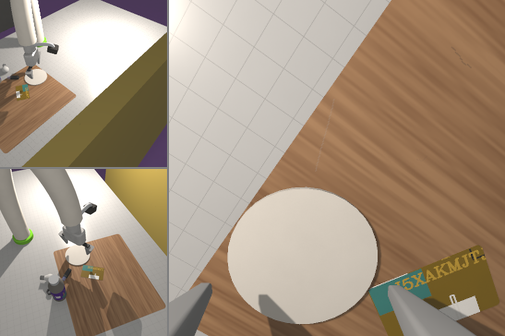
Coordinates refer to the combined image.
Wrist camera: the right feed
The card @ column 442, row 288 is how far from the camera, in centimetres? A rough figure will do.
around 20 cm

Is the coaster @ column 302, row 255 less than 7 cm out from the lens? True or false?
false

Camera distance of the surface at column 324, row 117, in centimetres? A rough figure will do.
around 16 cm

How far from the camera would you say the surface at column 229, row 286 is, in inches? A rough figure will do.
around 7 in

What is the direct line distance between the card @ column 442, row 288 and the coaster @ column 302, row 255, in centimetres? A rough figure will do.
around 11 cm

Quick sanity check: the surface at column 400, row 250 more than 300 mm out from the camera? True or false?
false

